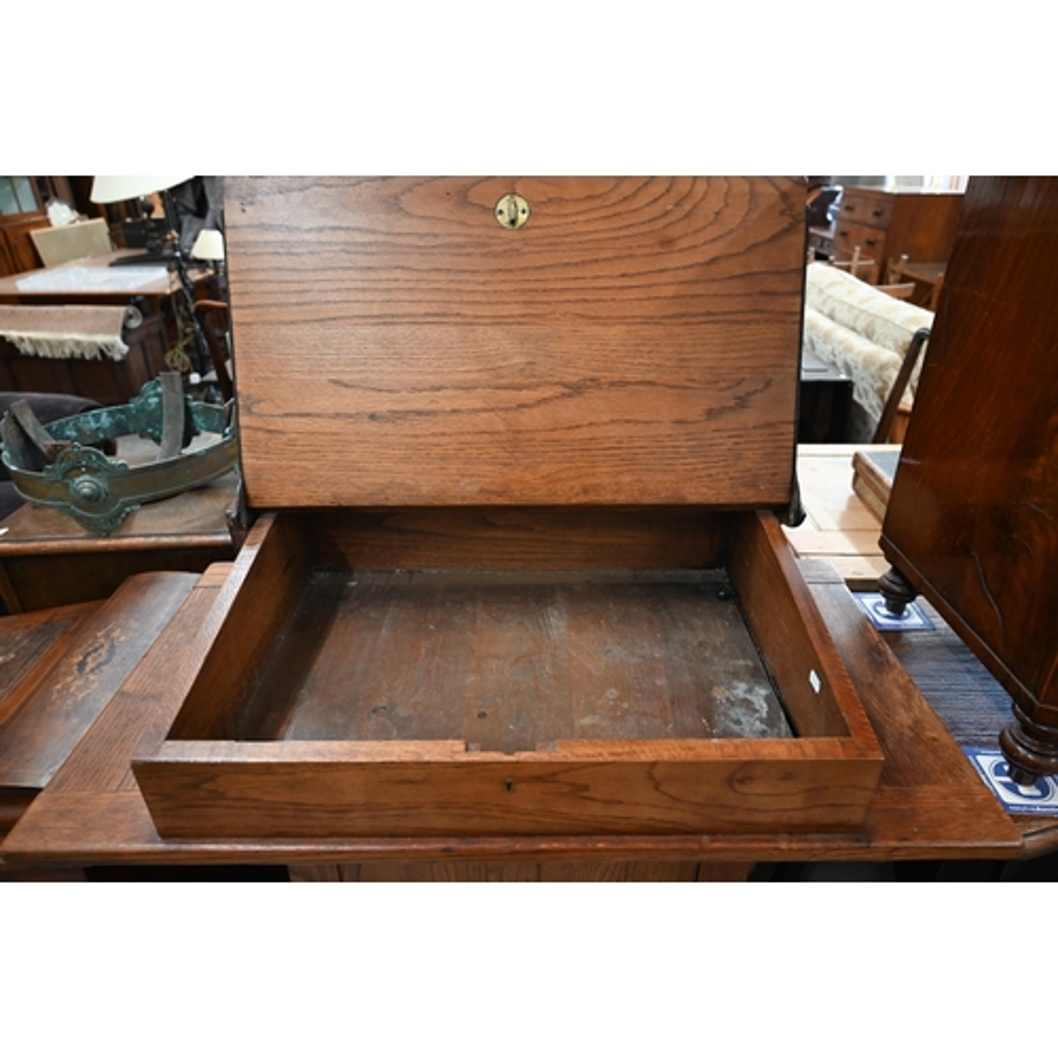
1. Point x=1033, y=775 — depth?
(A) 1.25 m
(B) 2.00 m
B
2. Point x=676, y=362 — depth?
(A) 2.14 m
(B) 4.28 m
A
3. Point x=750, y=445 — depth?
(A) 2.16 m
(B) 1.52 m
A
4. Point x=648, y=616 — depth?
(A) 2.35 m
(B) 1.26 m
A
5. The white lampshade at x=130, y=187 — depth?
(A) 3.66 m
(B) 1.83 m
A
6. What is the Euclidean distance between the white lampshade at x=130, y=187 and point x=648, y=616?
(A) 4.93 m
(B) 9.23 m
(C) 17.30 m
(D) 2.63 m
D
